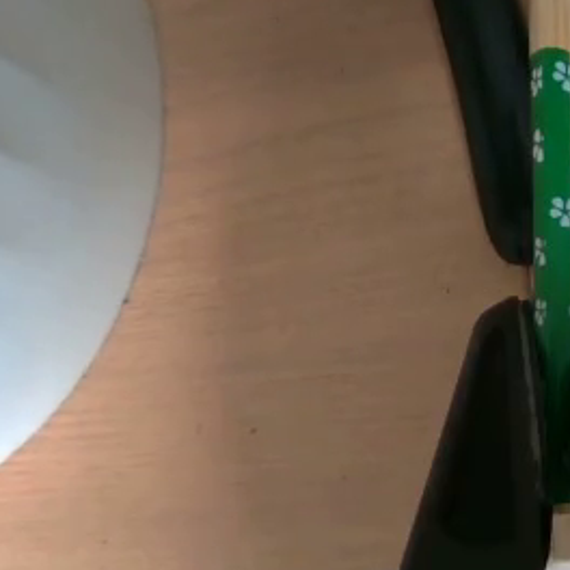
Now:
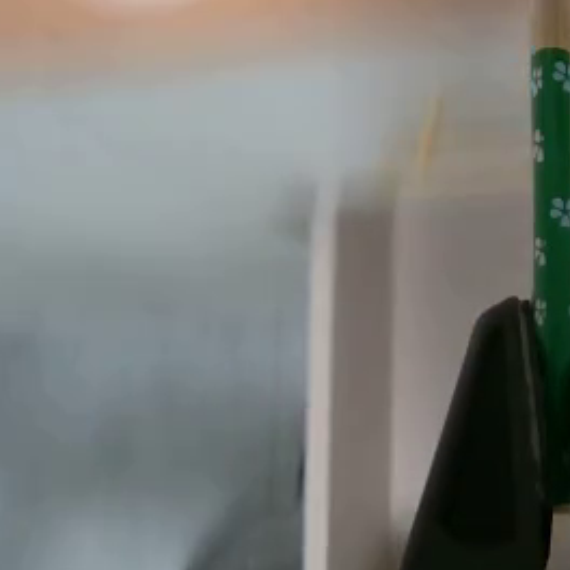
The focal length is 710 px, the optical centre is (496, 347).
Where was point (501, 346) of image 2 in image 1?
on the gripper
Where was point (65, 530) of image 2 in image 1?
out of view
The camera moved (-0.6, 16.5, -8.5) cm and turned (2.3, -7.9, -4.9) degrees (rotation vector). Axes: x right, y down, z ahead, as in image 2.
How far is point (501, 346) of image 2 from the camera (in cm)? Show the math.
In image 1: it moves with the camera, so can't triangulate
Estimated depth ≈ 11.1 cm
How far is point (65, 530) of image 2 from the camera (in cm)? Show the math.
In image 1: out of view, so can't triangulate
Estimated depth ≈ 115.7 cm
